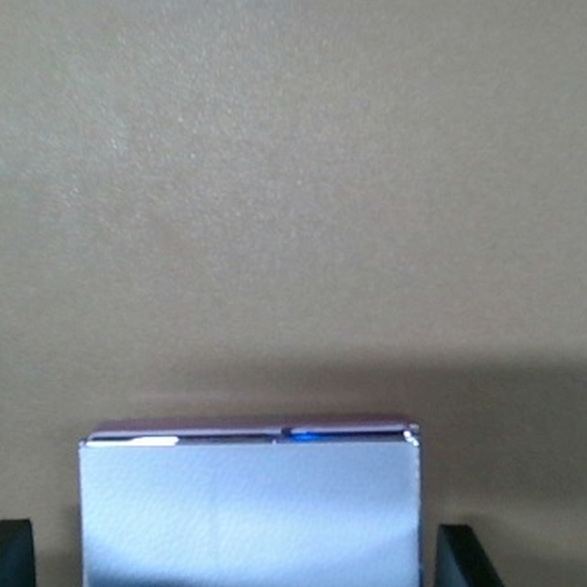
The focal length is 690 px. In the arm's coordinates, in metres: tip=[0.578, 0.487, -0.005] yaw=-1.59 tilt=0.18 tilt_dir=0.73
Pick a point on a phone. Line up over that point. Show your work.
Phone: pixel (248, 573)
Spot straight below the gripper: (242, 541)
Gap right in the image ~ 0.003 m
Gap up in the image ~ -0.004 m
Image right, in the arm's axes = (cos(yaw), sin(yaw)) = (cos(-1.59), sin(-1.59)) = (-0.019, -1.000)
Image up, in the arm's axes = (-sin(yaw), cos(yaw)) = (1.000, -0.019)
Move = gap right * image right + gap up * image up = 0.003 * (-0.019, -1.000) + (-0.004) * (1.000, -0.019) = (-0.004, -0.003) m
Target = tip + move = (0.578, 0.487) + (-0.004, -0.003) = (0.574, 0.484) m
Distance to move = sqrt((-0.004)**2 + (-0.003)**2) = 0.005 m
Lined up already (within 0.02 m)? 0.005 < 0.02, so yes
